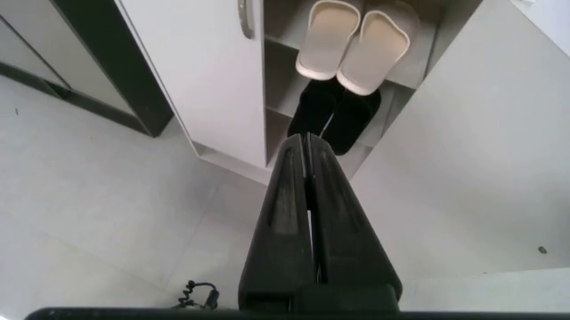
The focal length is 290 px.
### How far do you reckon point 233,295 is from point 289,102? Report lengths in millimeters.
About 600 millimeters.

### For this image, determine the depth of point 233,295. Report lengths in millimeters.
About 882 millimeters.

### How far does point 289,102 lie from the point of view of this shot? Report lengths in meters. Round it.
About 0.77 meters.

